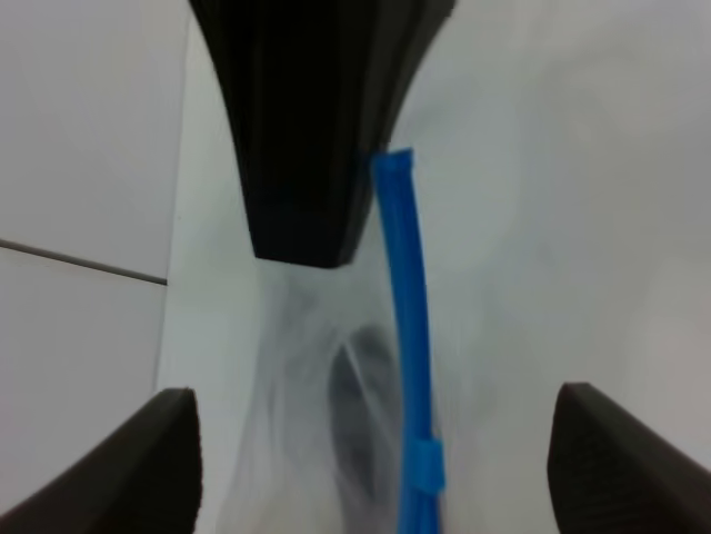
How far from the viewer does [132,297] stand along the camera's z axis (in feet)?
1.45

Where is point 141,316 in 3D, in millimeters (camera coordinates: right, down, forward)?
(-141, 29, 435)

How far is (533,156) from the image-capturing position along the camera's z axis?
248 millimetres

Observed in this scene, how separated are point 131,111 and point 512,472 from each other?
0.38 m

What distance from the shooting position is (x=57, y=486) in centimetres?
8.8

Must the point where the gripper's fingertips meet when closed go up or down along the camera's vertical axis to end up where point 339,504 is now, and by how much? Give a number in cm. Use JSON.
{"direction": "down", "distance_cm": 6.8}

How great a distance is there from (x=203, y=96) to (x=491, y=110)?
0.734 feet

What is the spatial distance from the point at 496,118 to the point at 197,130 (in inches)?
8.95

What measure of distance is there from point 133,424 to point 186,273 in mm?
314

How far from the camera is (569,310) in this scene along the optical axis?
0.759 ft

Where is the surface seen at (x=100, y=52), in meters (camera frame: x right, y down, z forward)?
(-0.188, -0.157, 0.490)

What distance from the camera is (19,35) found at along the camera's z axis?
458 mm

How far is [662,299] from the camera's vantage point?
0.21 metres

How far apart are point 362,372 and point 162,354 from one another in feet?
0.57

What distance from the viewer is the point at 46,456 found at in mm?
442

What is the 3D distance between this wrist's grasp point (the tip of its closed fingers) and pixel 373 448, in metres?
0.16

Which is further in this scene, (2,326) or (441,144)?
(2,326)

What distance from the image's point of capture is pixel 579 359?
0.23 meters

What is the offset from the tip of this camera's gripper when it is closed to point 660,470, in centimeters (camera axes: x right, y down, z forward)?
(3.6, -0.4, -3.3)

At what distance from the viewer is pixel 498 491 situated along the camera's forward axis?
239mm

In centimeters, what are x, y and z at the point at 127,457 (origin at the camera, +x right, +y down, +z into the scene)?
(-3.3, 2.6, 9.4)

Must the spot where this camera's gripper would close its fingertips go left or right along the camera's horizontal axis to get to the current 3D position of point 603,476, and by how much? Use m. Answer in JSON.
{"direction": "right", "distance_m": 0.032}

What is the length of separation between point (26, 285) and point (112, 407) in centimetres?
9.7

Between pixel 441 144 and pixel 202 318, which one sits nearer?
pixel 441 144

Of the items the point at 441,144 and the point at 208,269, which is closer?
the point at 441,144
